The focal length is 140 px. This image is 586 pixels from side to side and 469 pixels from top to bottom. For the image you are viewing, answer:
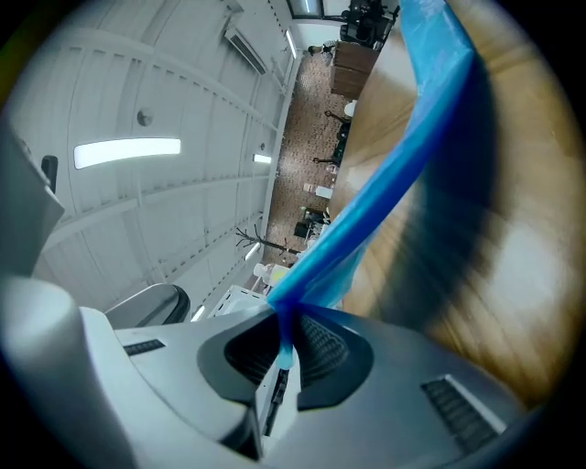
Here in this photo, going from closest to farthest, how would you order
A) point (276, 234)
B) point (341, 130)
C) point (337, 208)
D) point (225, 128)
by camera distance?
point (337, 208)
point (225, 128)
point (341, 130)
point (276, 234)

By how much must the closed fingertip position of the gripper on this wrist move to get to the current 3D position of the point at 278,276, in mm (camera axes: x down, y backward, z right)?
(69, -288, -31)

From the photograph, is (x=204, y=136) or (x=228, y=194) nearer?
(x=204, y=136)

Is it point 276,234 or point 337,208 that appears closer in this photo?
point 337,208

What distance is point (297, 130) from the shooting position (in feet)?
12.92

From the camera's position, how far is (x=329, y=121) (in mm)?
3580

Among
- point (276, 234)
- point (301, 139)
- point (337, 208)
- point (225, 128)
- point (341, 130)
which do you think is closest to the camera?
point (337, 208)

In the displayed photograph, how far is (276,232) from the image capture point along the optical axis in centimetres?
561.4

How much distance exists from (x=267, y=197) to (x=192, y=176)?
3290mm

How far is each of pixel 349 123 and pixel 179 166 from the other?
3673 millimetres

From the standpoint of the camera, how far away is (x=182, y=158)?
1.63 m

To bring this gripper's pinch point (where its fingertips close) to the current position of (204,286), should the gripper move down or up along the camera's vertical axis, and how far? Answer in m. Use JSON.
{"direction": "down", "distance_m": 1.251}

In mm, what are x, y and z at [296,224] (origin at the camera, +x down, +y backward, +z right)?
(-358, -5003, 163)

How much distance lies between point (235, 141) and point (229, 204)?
1.53 metres

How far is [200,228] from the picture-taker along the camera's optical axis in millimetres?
2505

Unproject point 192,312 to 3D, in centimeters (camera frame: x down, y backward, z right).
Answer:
(192.6, -270.5, -243.7)

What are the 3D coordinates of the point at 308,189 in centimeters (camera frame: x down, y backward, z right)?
(-157.3, -461.3, 56.5)

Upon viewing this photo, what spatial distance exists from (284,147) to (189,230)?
3.91 meters

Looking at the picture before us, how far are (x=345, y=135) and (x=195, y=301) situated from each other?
18.240 ft

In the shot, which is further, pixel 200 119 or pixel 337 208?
pixel 200 119

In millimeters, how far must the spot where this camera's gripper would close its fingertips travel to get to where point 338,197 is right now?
496

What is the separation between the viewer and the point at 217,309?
0.36 m

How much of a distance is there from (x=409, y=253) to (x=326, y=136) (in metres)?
4.97

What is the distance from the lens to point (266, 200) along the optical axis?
16.999 ft

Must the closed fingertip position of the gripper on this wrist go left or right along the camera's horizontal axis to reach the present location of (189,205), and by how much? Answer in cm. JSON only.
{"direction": "left", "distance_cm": 179.3}

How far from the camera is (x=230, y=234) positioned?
11.549 ft

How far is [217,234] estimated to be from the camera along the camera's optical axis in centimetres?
316.0
